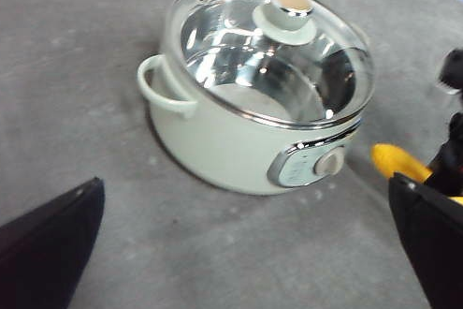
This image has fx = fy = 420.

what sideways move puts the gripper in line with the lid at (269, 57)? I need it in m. 0.030 to the right
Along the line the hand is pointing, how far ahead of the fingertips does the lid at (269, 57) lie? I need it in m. 0.430
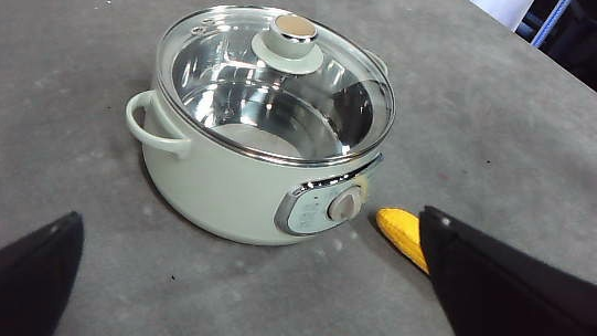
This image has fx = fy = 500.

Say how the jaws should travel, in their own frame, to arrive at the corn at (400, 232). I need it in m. 0.155 to the right, 0.219 down, 0.339 forward
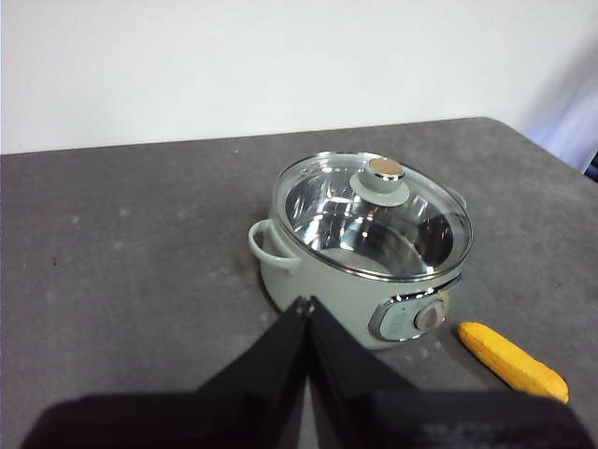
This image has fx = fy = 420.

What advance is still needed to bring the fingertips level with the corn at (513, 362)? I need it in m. 0.286
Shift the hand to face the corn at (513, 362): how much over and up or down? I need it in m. 0.236 to the right, 0.245 down
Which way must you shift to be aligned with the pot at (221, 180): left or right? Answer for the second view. left
